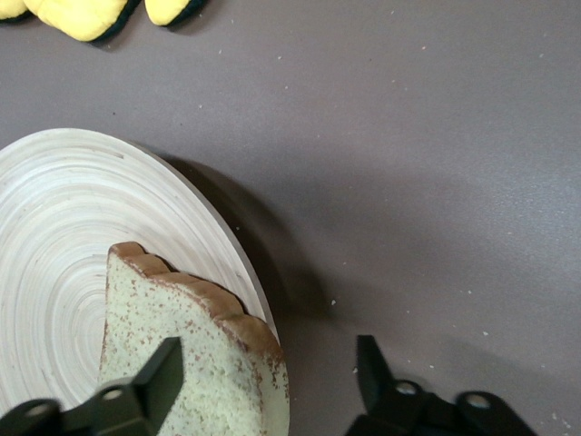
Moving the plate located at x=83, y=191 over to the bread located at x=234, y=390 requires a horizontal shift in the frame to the right.
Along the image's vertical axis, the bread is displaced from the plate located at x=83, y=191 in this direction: down.
